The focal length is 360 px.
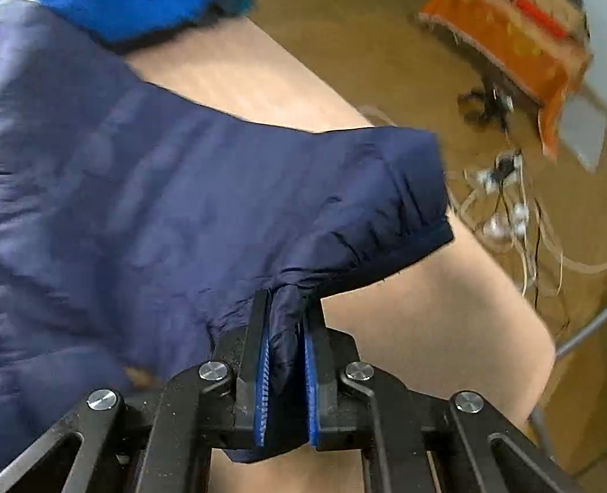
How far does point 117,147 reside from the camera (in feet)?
0.887

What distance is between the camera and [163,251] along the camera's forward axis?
25.2cm

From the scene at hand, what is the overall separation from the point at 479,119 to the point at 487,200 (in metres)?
0.363

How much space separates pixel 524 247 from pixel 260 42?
877mm

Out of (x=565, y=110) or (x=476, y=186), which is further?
(x=565, y=110)

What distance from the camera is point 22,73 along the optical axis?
0.219m

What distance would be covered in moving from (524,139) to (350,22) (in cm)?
84.7

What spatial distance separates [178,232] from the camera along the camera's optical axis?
259mm

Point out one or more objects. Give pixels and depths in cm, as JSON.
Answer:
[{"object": "navy quilted jacket", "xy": [22, 204], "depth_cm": 20.4}]

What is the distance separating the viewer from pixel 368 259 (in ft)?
0.416

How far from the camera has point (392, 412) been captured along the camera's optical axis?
0.222ft

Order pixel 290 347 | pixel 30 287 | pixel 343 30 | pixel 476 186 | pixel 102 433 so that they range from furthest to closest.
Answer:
pixel 343 30, pixel 476 186, pixel 30 287, pixel 290 347, pixel 102 433

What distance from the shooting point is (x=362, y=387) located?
76 mm

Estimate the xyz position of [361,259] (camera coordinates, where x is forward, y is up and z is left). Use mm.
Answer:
(125, -5, -21)

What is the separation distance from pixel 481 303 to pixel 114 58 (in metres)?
0.457

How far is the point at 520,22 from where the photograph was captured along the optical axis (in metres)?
1.119

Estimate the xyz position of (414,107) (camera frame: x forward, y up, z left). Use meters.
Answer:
(1.036, 0.435, -0.359)

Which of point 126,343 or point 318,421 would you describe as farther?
point 126,343
